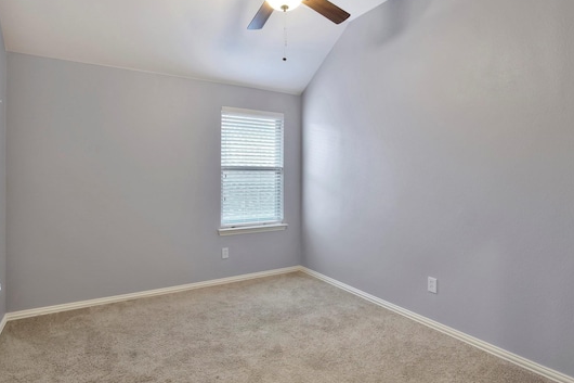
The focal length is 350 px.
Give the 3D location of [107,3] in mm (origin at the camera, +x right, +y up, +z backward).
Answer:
(-1502, 1569, -2820)

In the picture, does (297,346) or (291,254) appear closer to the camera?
(297,346)

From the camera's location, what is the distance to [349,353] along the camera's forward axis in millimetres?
2558

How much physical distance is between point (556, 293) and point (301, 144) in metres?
3.05

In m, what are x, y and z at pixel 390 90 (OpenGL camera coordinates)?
(0.97, 0.95, -3.31)

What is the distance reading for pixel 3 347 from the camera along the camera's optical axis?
8.26ft

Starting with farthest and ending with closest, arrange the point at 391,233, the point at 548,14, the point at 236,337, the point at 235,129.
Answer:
1. the point at 235,129
2. the point at 391,233
3. the point at 236,337
4. the point at 548,14

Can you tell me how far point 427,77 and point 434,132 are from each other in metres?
0.48

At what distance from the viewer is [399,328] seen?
2.99 meters

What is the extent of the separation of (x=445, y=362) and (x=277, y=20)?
3.24 meters

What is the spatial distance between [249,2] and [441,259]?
2825mm

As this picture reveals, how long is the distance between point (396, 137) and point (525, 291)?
1.56 metres

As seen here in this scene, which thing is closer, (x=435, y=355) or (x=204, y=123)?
(x=435, y=355)

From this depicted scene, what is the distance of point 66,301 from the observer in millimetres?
3267

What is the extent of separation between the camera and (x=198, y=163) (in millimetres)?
3924

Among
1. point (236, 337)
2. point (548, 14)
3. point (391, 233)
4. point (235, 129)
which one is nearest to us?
point (548, 14)

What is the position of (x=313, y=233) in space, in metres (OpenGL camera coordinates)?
(0.33, -0.53, -4.45)

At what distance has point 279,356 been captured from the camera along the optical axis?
2.49m

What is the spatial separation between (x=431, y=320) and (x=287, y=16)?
10.1 feet

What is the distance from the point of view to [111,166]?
3.43 m

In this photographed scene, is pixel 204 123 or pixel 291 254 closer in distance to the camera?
pixel 204 123

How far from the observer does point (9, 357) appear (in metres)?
2.39

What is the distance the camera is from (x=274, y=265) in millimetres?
4509
